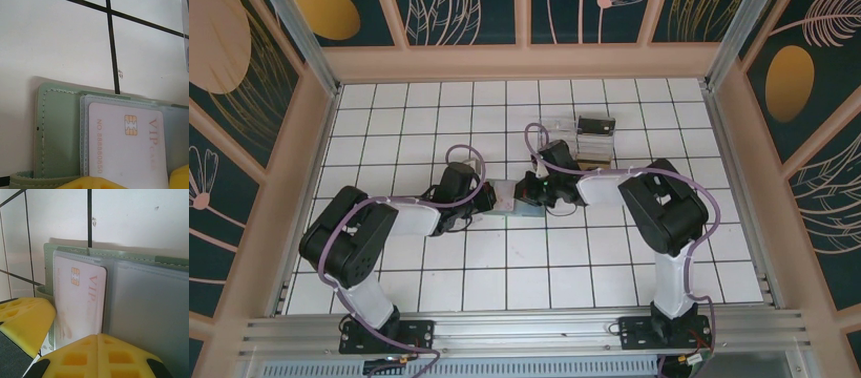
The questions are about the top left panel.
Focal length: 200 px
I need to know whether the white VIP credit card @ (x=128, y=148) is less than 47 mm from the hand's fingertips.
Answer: yes
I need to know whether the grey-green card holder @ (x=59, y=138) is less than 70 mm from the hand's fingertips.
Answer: yes
